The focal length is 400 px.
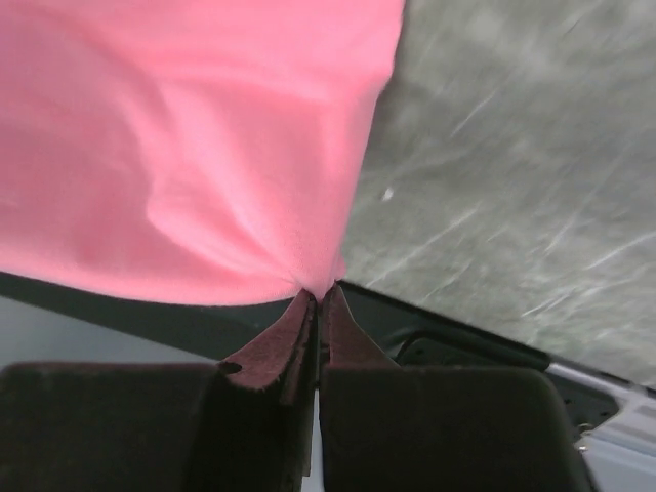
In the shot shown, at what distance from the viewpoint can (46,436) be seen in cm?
3.0

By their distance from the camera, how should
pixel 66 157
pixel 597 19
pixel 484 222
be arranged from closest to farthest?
pixel 597 19
pixel 66 157
pixel 484 222

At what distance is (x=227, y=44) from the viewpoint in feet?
0.64

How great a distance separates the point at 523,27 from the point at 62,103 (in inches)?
9.46

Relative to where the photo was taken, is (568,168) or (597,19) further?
(568,168)

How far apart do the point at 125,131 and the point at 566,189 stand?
0.25 meters

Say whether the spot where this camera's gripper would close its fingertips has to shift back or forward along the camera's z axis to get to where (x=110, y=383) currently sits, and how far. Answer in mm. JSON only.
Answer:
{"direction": "back", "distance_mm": 116}

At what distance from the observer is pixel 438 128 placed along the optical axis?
0.22 metres

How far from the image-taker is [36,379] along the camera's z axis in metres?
0.03

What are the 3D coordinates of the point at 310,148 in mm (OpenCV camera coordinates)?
(-13, -47, 196)

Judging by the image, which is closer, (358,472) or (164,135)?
(358,472)

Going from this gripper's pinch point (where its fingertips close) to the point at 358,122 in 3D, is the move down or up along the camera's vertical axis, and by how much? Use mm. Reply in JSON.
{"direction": "up", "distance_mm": 79}

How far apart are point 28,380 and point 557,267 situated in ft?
0.97

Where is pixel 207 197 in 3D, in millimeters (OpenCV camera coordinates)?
(-67, -24, 208)

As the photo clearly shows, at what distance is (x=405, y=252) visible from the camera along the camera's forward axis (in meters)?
0.27

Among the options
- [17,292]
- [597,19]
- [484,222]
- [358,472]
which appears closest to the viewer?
[358,472]

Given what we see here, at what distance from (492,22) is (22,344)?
42.5 cm

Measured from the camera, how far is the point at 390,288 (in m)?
0.29

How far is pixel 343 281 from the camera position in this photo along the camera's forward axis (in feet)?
0.95

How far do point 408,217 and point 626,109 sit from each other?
131 millimetres

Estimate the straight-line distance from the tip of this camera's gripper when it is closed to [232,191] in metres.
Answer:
0.09

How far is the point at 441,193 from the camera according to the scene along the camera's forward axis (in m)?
0.25

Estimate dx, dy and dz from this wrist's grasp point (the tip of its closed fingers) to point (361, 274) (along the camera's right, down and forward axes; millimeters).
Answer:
(23, 3, 135)

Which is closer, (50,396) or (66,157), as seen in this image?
(50,396)

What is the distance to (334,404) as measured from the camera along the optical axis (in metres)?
0.03

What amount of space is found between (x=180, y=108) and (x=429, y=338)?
22.9cm

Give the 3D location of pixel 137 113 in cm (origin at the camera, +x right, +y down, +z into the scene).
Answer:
(-10.4, -6.8, 20.9)
